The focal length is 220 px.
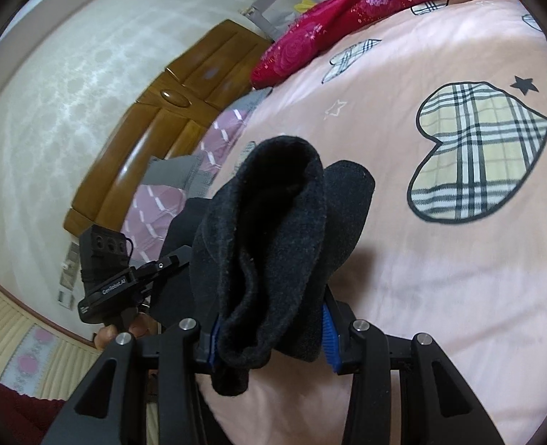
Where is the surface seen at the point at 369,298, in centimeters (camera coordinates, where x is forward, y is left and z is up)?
(17.3, -8.4, -6.6)

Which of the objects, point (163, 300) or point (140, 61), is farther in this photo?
point (140, 61)

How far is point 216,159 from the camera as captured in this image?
2.690 feet

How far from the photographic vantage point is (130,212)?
0.89 m

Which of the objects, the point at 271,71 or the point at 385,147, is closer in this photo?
the point at 385,147

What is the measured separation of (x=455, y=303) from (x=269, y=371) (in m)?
0.19

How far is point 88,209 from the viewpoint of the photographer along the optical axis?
837mm

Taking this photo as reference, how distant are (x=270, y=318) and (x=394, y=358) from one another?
53 millimetres

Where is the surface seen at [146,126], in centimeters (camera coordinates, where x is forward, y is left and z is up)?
(97.1, 68.4, 52.3)

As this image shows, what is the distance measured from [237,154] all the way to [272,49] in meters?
0.56

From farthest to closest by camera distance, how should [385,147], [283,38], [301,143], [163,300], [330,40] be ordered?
1. [283,38]
2. [330,40]
3. [385,147]
4. [163,300]
5. [301,143]

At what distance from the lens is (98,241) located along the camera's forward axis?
219 mm

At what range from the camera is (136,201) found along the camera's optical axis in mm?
882

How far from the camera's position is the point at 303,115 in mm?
476

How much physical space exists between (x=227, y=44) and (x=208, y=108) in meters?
0.61

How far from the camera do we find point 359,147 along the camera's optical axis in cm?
28.1

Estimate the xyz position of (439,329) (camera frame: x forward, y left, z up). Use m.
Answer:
(0.112, -0.120, -0.076)

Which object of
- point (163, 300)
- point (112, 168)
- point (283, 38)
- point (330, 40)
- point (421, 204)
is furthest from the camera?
point (112, 168)

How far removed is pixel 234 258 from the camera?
86mm

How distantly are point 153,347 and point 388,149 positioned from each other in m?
0.29

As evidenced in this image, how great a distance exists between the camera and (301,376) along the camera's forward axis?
171mm

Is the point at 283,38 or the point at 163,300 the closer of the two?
the point at 163,300

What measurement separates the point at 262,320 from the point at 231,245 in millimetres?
33
